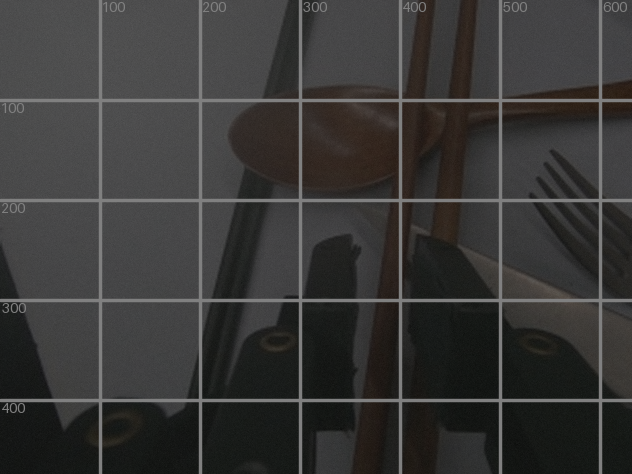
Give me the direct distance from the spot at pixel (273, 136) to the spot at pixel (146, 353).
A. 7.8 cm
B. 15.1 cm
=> A.
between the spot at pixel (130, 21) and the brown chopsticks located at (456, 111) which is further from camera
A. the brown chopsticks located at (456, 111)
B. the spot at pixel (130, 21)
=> B.
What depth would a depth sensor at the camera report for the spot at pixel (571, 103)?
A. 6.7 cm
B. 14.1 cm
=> B.
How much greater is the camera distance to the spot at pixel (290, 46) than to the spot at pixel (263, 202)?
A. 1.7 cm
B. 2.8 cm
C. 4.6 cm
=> B.
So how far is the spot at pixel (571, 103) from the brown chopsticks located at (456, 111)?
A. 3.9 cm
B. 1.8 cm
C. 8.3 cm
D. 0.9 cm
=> A.
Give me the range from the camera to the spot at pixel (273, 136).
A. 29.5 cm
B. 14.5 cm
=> B.
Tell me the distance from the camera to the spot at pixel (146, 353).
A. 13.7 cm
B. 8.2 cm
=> A.
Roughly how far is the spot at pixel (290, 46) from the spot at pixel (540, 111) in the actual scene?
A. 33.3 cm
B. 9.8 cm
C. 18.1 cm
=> B.
